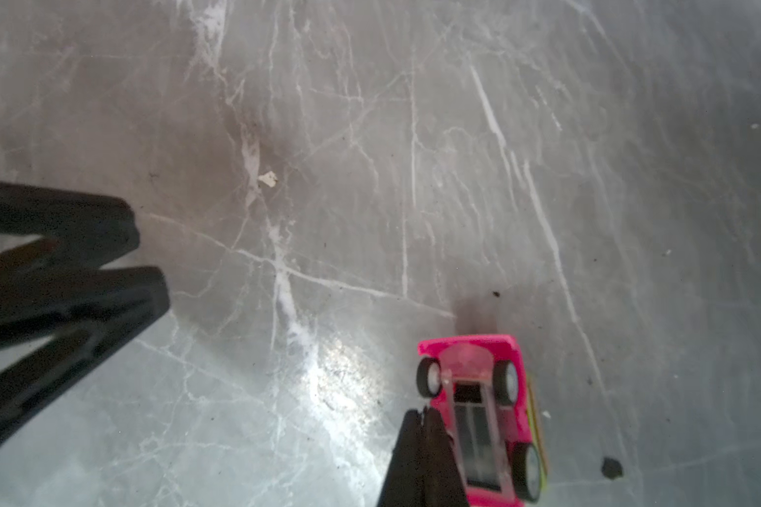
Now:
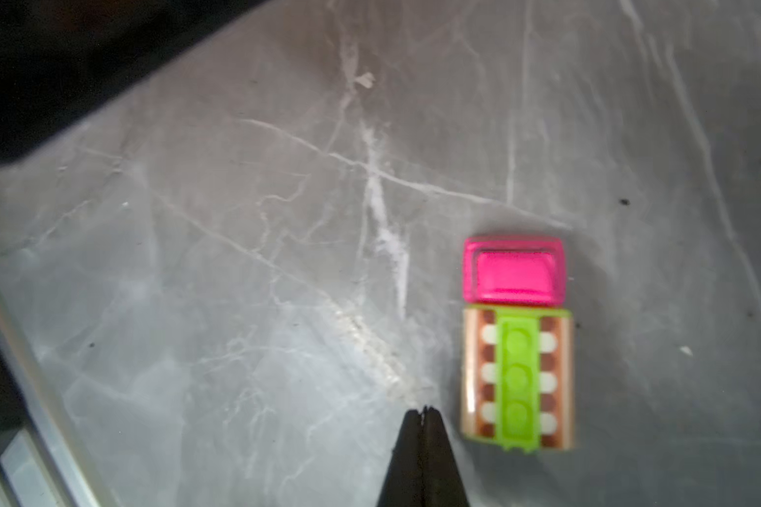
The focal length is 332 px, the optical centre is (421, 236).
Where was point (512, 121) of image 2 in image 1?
[404, 222]
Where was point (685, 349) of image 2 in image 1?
[546, 413]
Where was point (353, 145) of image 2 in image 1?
[260, 242]
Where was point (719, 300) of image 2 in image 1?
[569, 372]
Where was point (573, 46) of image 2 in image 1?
[452, 157]
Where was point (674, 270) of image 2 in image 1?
[536, 349]
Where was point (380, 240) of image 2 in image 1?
[291, 333]
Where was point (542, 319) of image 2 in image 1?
moved
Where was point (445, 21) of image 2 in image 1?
[341, 126]
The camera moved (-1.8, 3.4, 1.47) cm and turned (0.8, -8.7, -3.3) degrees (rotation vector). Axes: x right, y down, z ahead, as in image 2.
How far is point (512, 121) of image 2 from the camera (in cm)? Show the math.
Same point in image 1: (404, 222)
Lens distortion: small
With the camera's turn undone = (404, 222) rotated by (-0.8, 8.7, 3.3) degrees = (455, 227)
Shift in y = 227 − 121 = 106 px
Pixels from centre = 227 − 236 = -9 px
Depth = (focal length × move down − pixels from centre × move ahead) ÷ shift = (332 × 3.4 − (-9) × 1.47) ÷ 106 = (1128.8 − (-13.23)) ÷ 106 = 1142.03 ÷ 106 = 10.8 cm
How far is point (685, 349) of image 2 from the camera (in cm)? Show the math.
Same point in image 1: (546, 413)
Lens distortion: small, but non-square pixels can throw off triangulation
Depth ≈ 9.7 cm
